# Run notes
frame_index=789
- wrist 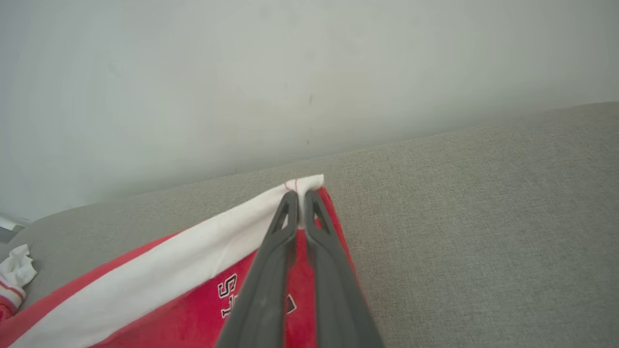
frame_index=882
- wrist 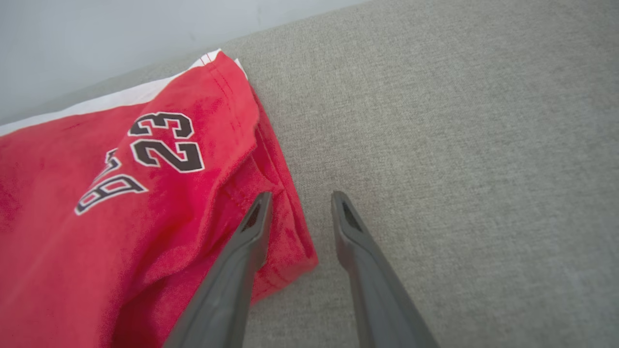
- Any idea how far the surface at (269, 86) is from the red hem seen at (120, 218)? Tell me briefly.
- About 4.2 in apart.
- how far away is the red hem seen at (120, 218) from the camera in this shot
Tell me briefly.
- Somewhere near 3.4 in.
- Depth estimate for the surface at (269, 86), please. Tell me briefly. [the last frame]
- About 5.9 in.
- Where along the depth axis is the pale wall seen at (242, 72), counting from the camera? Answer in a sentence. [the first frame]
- It's roughly 13.1 in from the lens.
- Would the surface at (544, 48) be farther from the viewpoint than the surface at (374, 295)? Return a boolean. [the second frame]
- true
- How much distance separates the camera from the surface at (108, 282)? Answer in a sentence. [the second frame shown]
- Its depth is about 3.1 in.
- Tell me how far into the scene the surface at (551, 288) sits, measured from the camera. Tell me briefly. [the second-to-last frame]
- Looks like 6.4 in.
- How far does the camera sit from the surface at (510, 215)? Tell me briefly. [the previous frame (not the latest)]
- Looks like 7.8 in.
